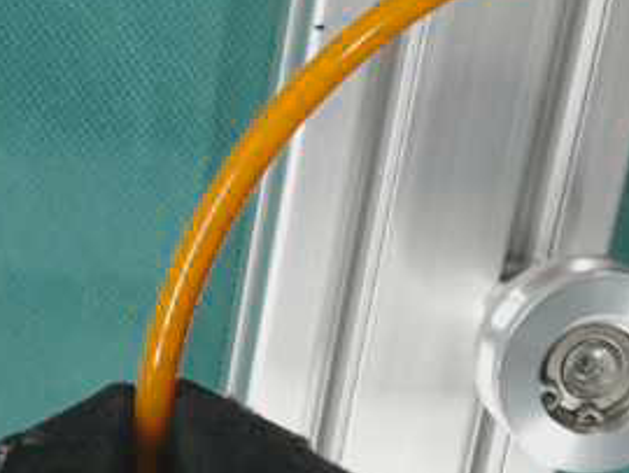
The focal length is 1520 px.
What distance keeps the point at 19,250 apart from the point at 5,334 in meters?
0.017

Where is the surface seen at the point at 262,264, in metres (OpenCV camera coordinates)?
(-0.009, 0.005, 0.274)

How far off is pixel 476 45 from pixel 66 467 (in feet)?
0.542

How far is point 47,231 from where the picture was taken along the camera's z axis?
288 mm

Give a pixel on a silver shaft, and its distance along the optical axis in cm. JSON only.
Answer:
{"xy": [592, 364], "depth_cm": 23.9}

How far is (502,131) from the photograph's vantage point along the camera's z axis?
0.269m

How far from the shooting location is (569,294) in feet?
0.764

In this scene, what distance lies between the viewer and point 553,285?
233 mm

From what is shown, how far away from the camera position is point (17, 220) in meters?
0.286

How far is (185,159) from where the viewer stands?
0.951ft

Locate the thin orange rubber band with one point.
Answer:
(215, 229)

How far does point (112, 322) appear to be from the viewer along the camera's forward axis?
295 millimetres

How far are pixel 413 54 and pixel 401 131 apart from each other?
0.52 inches

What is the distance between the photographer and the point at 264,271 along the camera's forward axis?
27.0 centimetres

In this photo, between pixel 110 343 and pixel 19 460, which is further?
pixel 110 343

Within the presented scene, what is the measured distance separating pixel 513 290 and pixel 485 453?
0.054 metres

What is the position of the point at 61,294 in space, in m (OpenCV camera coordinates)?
(-0.049, 0.011, 0.291)
